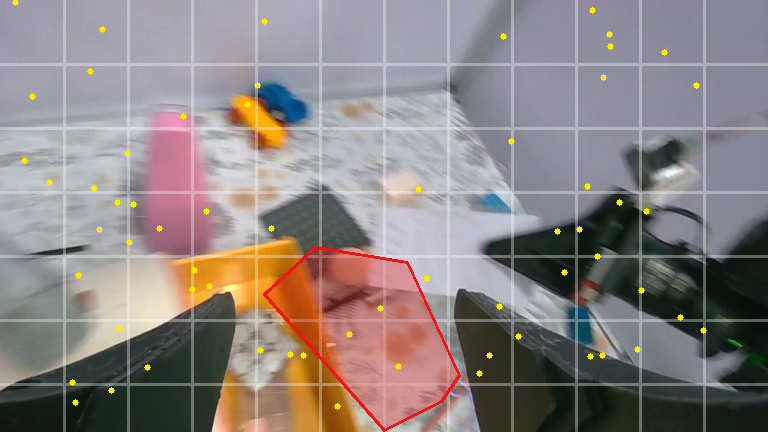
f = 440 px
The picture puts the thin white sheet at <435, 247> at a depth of 40.6 cm.
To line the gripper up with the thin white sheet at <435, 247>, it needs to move 7.8 cm right.
